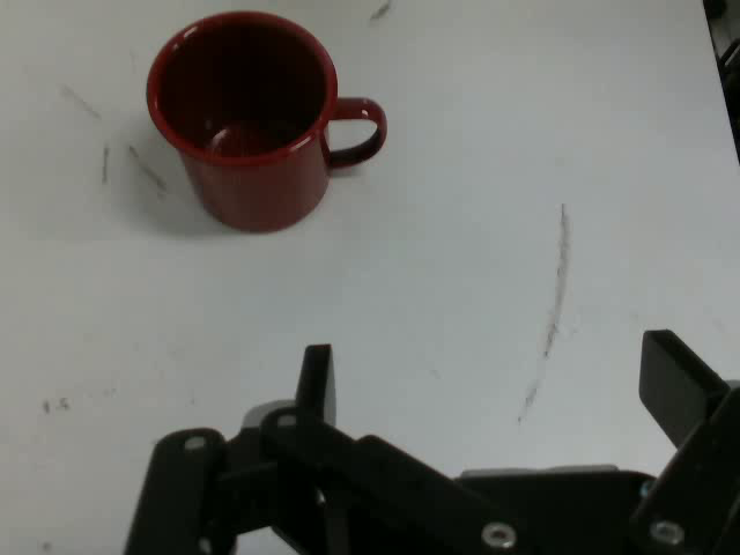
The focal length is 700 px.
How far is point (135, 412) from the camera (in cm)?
39.6
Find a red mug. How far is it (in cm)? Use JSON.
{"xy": [244, 123], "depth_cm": 46.6}
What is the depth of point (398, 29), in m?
0.506
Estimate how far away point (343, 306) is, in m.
0.426
